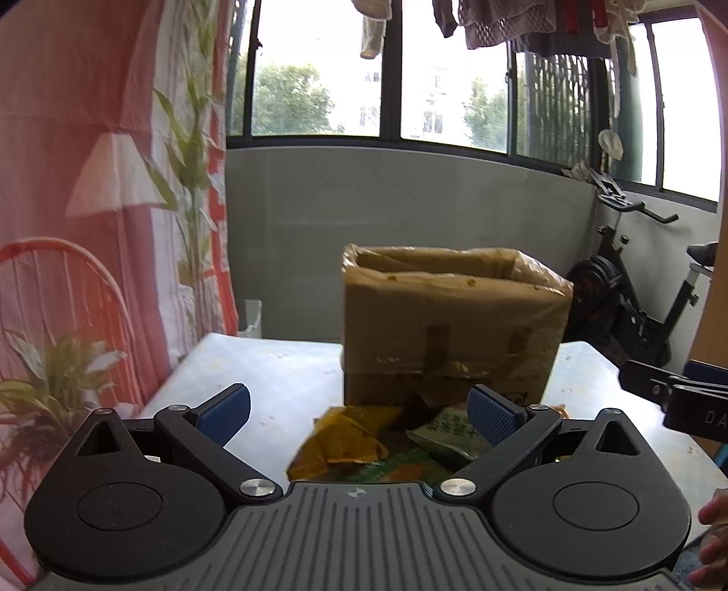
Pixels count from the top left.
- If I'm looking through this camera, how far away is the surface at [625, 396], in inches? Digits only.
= 19.5
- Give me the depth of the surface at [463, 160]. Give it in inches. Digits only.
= 61.3
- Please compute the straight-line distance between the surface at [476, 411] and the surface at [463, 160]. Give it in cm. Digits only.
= 170.5
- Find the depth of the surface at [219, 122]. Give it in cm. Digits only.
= 74.6
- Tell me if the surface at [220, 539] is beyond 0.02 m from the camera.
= Yep
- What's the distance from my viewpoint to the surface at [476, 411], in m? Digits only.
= 0.129
